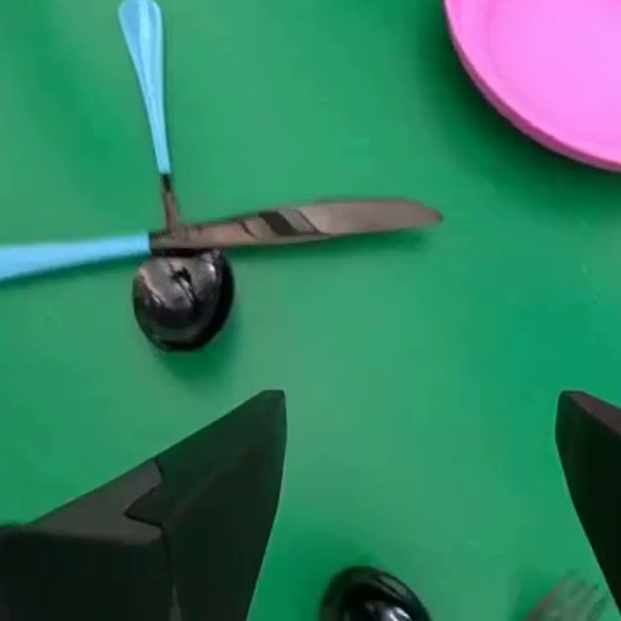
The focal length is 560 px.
[INFO] Euclidean distance to the dark knife at pixel (301, 219) from fingertips: 16.1 cm.
[INFO] sideways move to the plate at pixel (611, 78): Right 13.0 cm.
[INFO] the spoon bowl at pixel (181, 297) sideways distance from gripper: Left 8.3 cm.
[INFO] the spoon bowl at pixel (181, 297) forward distance from tips along the approach axis: 10.6 cm.
[INFO] Image up/down needed from the gripper's centerline for the plate at pixel (611, 78): Up.
[INFO] the plate at pixel (611, 78) offset from the jaw tips along pointing direction: 26.1 cm.
